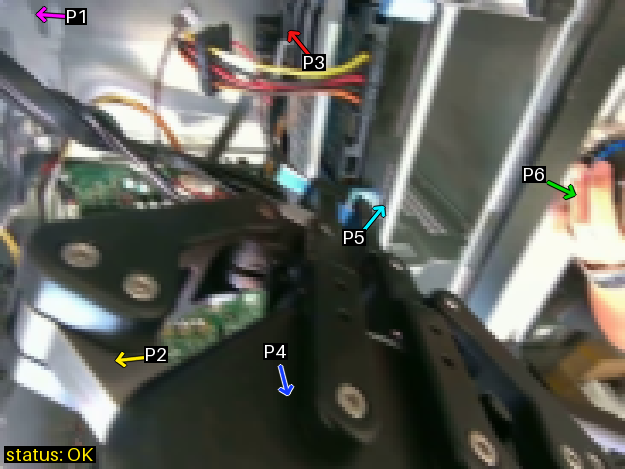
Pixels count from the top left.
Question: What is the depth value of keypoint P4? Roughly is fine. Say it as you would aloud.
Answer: Three inches

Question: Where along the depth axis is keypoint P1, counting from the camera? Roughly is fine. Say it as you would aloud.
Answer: Seven inches

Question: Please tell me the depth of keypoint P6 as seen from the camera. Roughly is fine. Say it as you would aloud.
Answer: Fifteen inches

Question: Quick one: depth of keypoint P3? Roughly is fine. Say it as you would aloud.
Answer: Eight inches

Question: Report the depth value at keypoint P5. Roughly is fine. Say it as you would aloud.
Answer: Seven inches

